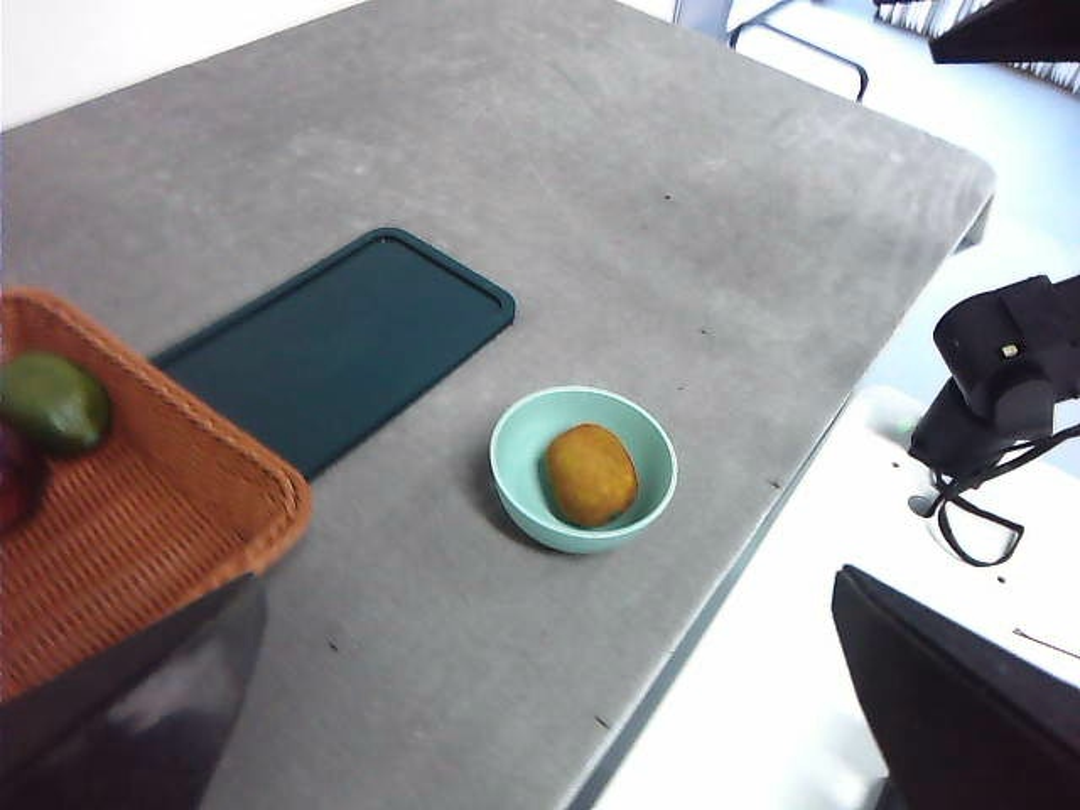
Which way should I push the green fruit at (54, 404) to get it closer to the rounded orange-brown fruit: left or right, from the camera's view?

right

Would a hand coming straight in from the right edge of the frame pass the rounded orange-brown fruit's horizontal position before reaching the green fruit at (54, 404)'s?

yes

